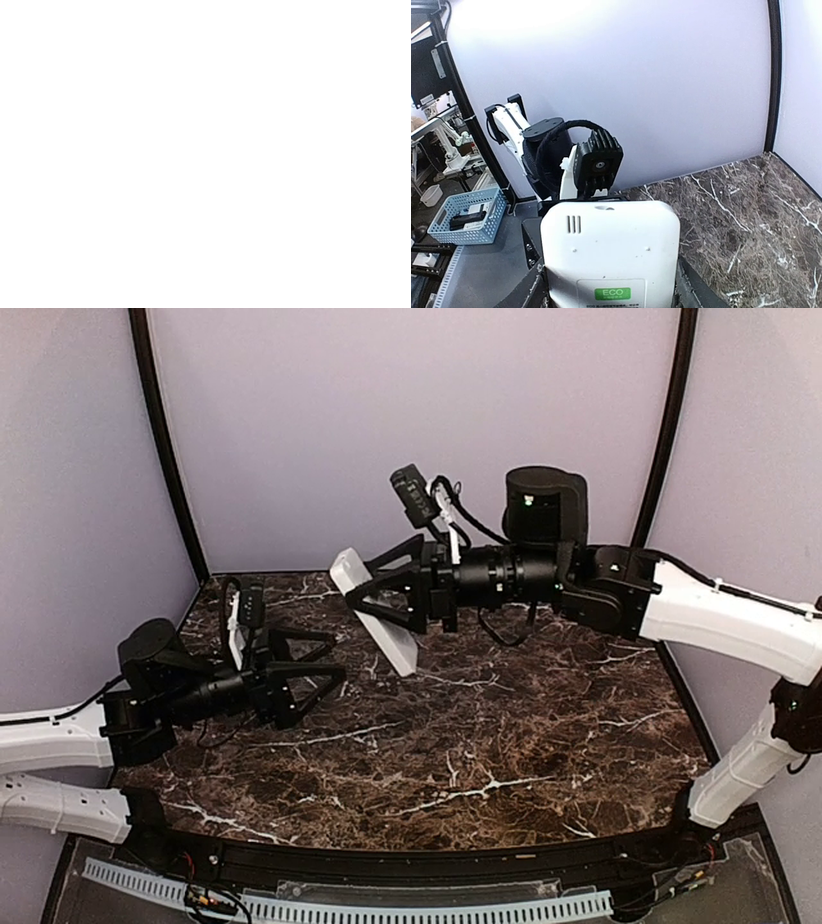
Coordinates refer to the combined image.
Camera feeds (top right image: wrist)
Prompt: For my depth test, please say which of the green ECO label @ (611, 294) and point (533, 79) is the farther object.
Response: Point (533, 79)

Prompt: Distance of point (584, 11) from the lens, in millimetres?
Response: 480 millimetres

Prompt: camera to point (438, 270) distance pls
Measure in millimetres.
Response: 507 millimetres

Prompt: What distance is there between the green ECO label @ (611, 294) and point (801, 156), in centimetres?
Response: 80.1 centimetres

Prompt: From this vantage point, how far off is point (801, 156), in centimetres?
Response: 54.9 centimetres

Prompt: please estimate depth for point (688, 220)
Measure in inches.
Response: 21.6 inches

